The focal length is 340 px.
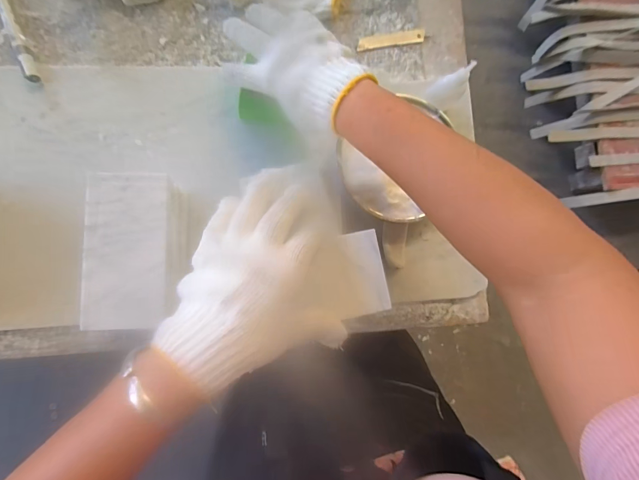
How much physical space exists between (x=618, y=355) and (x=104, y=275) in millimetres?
407

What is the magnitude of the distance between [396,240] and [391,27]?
296 millimetres

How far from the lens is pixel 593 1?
4.079 ft

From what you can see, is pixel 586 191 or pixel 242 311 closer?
pixel 242 311

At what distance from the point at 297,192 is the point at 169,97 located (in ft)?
0.758

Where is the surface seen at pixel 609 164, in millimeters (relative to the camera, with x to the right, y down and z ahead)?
(1044, -272, 1222)

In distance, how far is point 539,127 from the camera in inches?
52.24

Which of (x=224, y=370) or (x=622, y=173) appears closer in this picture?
(x=224, y=370)

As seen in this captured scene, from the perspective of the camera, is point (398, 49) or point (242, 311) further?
point (398, 49)

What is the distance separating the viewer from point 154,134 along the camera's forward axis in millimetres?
416

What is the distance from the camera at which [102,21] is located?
0.425 m

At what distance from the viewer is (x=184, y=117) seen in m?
0.419

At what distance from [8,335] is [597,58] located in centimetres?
171.0

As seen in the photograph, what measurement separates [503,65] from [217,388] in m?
1.499

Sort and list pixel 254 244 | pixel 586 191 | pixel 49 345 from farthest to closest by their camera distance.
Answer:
1. pixel 586 191
2. pixel 49 345
3. pixel 254 244

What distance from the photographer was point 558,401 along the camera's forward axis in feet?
0.733

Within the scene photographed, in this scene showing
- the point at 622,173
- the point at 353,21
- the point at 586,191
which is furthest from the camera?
the point at 586,191

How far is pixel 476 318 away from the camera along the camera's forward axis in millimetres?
388

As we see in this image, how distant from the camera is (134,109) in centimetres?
40.7

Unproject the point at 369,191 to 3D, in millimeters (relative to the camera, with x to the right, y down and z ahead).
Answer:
(56, -55, 381)

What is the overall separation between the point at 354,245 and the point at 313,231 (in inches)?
1.64

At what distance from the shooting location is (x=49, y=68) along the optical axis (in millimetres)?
399

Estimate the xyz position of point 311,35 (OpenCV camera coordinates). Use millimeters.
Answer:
(-7, -189, 314)
